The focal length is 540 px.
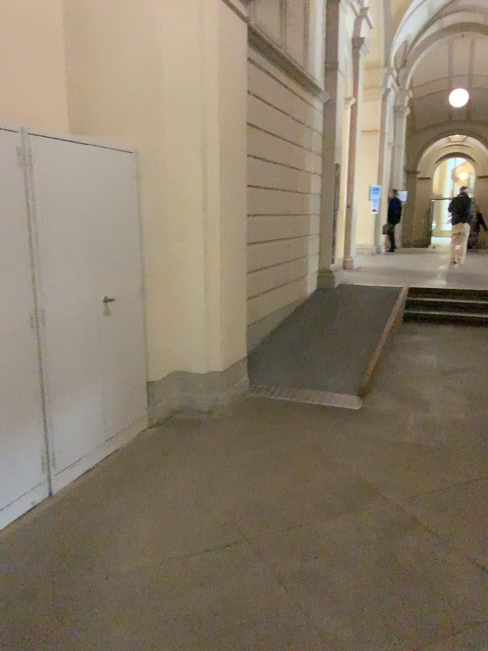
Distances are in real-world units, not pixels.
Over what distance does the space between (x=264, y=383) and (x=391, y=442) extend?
1364mm

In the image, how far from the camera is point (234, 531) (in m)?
2.59

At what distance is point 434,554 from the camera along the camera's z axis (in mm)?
2418

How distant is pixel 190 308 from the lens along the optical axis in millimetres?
3955

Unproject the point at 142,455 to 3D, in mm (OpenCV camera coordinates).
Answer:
(-645, 826, 3400)

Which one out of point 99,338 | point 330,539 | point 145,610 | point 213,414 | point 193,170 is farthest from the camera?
point 213,414

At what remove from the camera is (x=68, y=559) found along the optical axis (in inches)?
93.7

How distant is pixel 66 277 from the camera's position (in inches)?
114

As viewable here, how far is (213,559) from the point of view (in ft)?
7.79

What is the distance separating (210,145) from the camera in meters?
3.71

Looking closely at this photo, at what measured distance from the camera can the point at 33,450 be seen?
9.04 ft

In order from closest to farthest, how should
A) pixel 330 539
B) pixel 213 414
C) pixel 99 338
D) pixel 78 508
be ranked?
pixel 330 539, pixel 78 508, pixel 99 338, pixel 213 414

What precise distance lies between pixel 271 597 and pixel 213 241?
240 centimetres

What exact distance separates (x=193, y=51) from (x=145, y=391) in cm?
235

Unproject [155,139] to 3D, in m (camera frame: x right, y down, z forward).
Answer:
(-0.60, -1.22, 3.60)

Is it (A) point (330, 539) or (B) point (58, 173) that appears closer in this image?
(A) point (330, 539)

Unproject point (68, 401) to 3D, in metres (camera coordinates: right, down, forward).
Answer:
(-0.98, 0.43, 3.00)

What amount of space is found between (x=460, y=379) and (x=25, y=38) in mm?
4234

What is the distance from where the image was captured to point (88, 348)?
3.14m

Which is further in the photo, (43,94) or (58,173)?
(43,94)

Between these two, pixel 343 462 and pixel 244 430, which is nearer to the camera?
pixel 343 462

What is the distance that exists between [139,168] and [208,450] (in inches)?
74.4

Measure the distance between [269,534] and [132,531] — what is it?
25.8 inches
